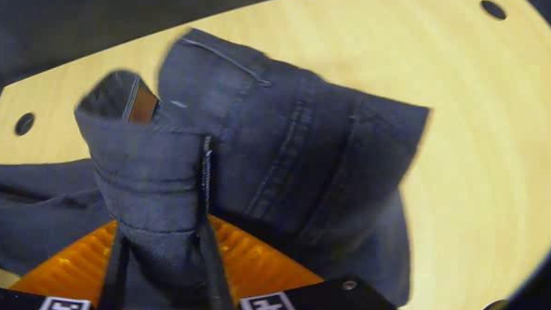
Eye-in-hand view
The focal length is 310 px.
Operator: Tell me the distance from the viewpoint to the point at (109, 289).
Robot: Depth: 3.1 in.
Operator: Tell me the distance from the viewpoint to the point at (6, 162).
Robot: Depth: 14.9 in.
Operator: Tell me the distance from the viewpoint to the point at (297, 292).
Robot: Depth: 3.2 in.
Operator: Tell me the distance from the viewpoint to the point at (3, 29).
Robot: Depth: 12.8 in.
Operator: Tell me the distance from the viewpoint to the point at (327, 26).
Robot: Depth: 16.3 in.
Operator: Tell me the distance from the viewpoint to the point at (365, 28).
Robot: Depth: 15.8 in.
